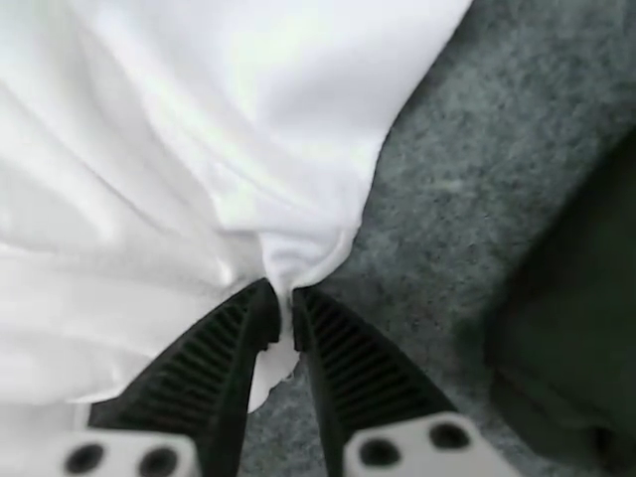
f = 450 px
<question>From where the camera stands, is the spot at column 158, row 161 or the spot at column 397, row 384 closer? Answer in a sentence.</question>
<answer>Comparing the spot at column 158, row 161 with the spot at column 397, row 384, the nearer to the camera is the spot at column 397, row 384.</answer>
<question>For this image, determine the depth of the spot at column 410, row 81. Measure in inches. Answer in a sentence.</question>
<answer>The spot at column 410, row 81 has a depth from the camera of 3.9 in.</answer>
<question>Find the distance between the spot at column 309, row 254 and the camera. Measure in inches. Answer in a sentence.</question>
<answer>The spot at column 309, row 254 is at a depth of 4.5 in.</answer>
<question>What's the camera's distance to the spot at column 616, row 210 in inches? Answer in a sentence.</question>
<answer>The distance between the lens and the spot at column 616, row 210 is 3.7 in.</answer>
<question>please estimate depth for the spot at column 553, row 355
Measure in inches. Answer in a sentence.</question>
<answer>The spot at column 553, row 355 is at a depth of 3.5 in.</answer>
<question>The spot at column 397, row 384 from the spot at column 309, row 254, distance in inches? Answer in a sentence.</question>
<answer>The 3D distance between the spot at column 397, row 384 and the spot at column 309, row 254 comes to 1.6 in.</answer>
